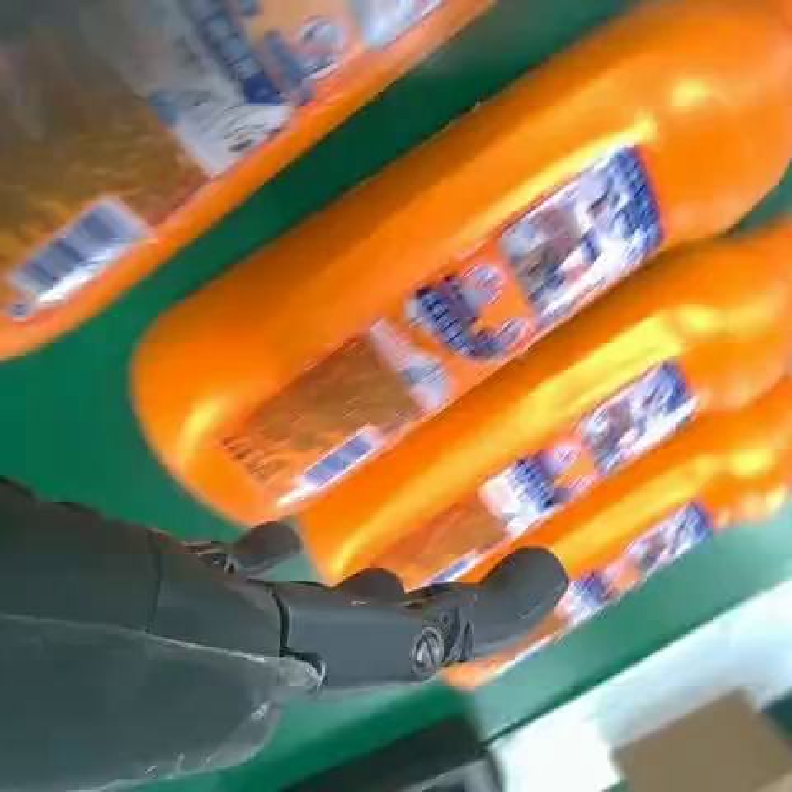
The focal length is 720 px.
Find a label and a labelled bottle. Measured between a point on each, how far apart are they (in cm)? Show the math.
Label: pixel (467, 322), depth ≈ 22.7 cm
Labelled bottle: pixel (682, 345), depth ≈ 29.6 cm
Offset in the image plane ≈ 9.8 cm
Depth offset = 29.6 - 22.7 = 6.9 cm
Straight-line distance = √(offset in the image plane² + depth offset²) = √(9.8² + 6.9²) = 12.0 cm
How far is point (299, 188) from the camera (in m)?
0.24
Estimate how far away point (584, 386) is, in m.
0.29
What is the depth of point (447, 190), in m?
0.21
